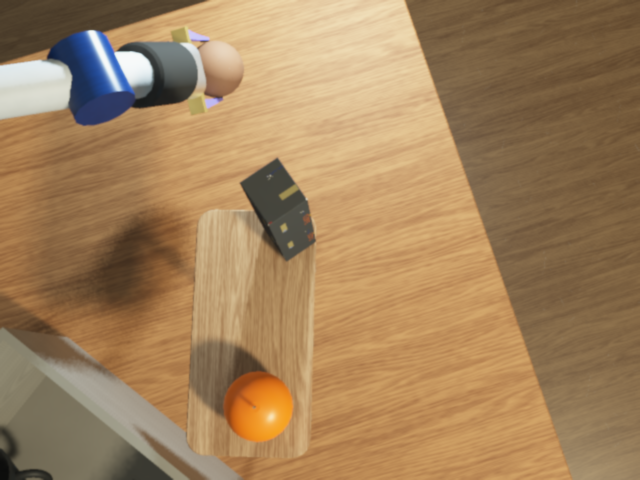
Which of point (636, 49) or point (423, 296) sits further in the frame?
point (636, 49)

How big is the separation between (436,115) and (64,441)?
0.673 meters

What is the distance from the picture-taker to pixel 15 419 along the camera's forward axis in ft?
3.641

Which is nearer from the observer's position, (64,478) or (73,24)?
(64,478)

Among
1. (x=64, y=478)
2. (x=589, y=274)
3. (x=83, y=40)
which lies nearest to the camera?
(x=83, y=40)

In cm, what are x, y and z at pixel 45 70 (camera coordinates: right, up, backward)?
(-24.9, 15.4, -75.3)

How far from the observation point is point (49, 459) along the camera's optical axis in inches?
43.30

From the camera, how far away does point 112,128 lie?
117.7 cm

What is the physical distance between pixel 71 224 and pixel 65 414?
0.259 metres

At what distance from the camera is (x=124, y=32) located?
1.201 metres

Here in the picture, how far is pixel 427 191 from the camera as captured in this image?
3.768 feet

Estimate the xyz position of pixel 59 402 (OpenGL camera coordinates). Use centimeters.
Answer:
(-34.9, -21.8, -111.2)

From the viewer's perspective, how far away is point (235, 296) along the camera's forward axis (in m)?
0.865

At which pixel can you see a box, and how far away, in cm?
(280, 208), 66.9 cm

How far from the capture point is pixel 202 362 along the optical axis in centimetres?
85.4

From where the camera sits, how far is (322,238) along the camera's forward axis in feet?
3.746

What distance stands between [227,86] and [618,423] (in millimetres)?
1257

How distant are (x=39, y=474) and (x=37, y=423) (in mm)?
128
